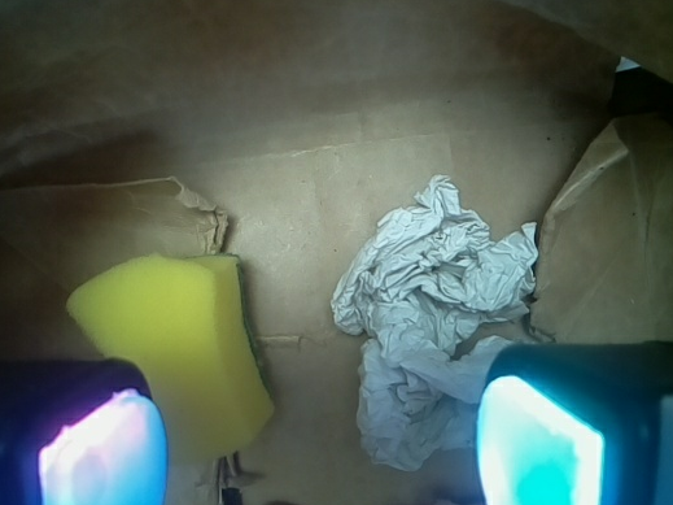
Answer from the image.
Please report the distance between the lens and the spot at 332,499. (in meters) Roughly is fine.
approx. 0.14 m
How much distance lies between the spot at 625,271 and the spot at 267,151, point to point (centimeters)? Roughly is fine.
approx. 13 cm
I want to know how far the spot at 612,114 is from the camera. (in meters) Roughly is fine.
approx. 0.15 m
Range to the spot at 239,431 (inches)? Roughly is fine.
approx. 4 in
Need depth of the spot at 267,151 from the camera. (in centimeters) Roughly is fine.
approx. 14 cm
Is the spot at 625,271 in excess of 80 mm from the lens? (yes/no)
yes
